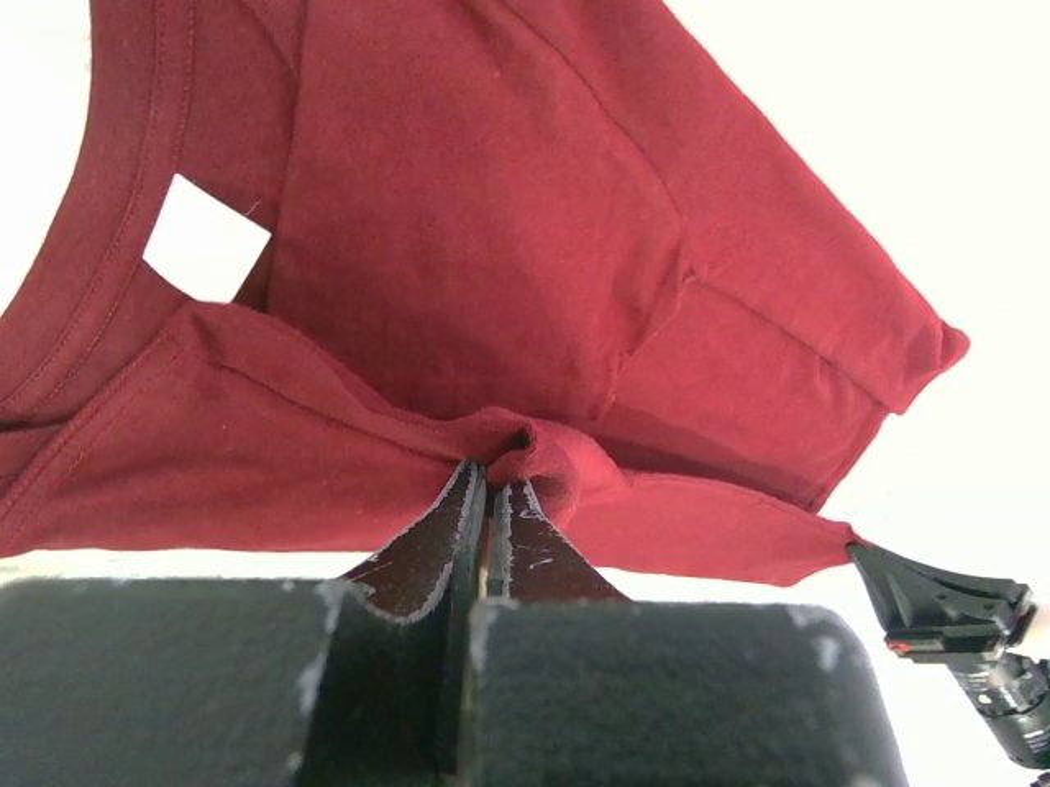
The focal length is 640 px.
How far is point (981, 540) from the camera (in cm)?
68.9
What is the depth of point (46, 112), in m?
0.179
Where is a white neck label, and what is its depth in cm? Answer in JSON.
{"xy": [207, 241], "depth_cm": 21.0}
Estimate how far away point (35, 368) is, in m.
0.204
